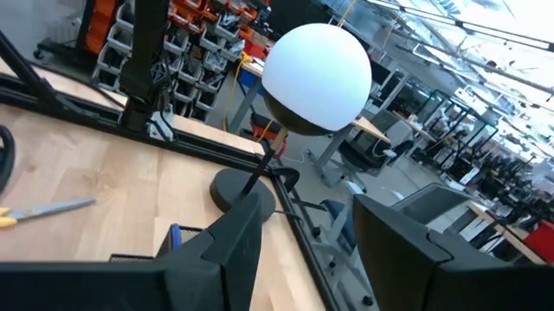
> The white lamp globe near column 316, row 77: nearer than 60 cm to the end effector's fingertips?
yes
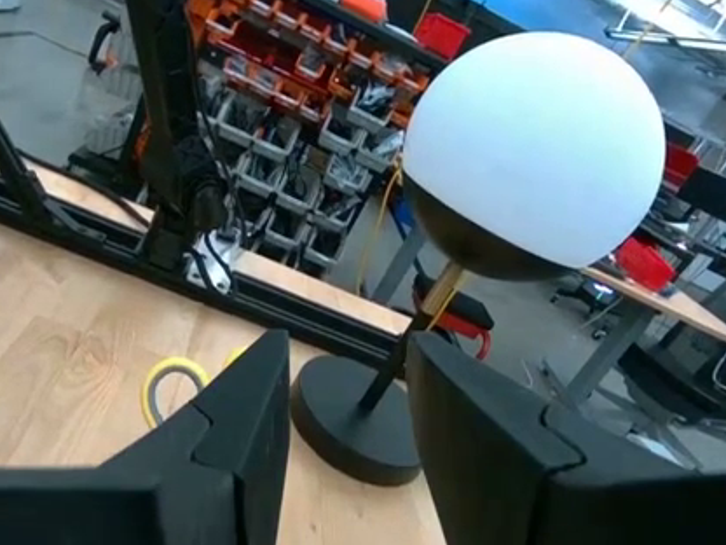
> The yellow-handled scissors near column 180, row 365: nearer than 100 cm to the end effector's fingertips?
yes
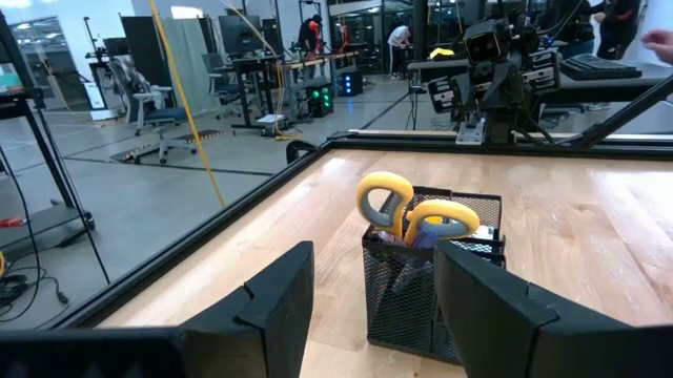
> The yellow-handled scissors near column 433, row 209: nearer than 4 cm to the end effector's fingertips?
no
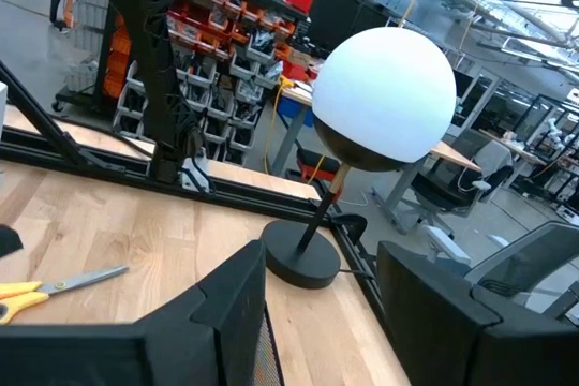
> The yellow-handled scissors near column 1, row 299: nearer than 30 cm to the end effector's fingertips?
no
